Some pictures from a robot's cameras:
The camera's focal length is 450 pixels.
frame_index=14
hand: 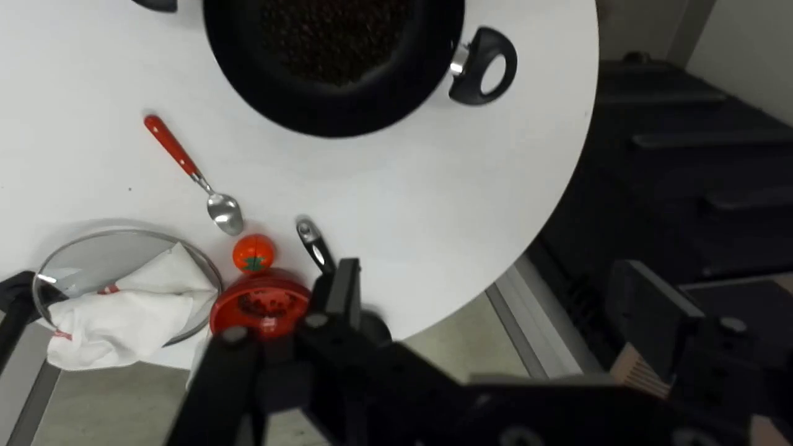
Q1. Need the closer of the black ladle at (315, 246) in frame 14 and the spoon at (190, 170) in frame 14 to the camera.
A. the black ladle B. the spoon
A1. B. the spoon

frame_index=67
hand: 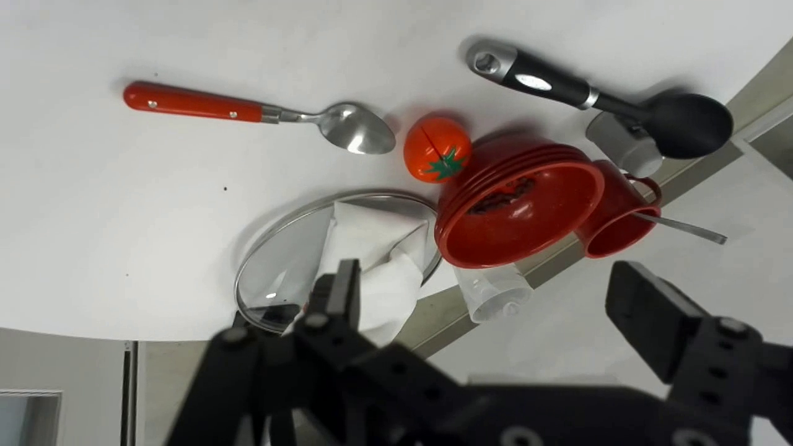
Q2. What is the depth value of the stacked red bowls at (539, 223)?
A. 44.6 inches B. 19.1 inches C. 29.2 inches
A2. B. 19.1 inches

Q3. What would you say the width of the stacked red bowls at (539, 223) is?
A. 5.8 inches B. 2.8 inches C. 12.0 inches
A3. A. 5.8 inches

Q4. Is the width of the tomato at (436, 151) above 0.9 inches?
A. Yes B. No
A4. A. Yes

